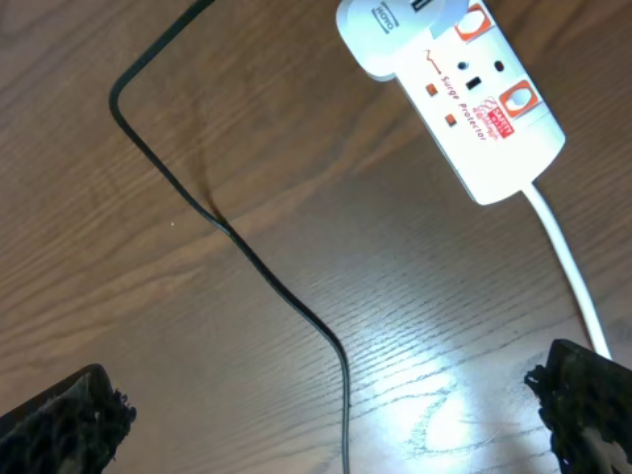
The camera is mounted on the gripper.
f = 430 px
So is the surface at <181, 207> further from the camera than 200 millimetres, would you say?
Yep.
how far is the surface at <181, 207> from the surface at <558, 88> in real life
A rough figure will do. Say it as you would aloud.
Two hundred seventy-nine millimetres.
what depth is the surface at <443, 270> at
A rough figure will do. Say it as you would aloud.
Three hundred nine millimetres.
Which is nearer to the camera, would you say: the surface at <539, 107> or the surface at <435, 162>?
The surface at <539, 107>.
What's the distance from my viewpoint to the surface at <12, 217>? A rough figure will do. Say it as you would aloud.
Three hundred sixty-eight millimetres.
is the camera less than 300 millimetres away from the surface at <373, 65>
Yep.
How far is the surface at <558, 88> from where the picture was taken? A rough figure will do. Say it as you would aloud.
Two hundred seventy-two millimetres.
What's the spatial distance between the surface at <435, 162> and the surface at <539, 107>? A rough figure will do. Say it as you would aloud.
Seventy-one millimetres.
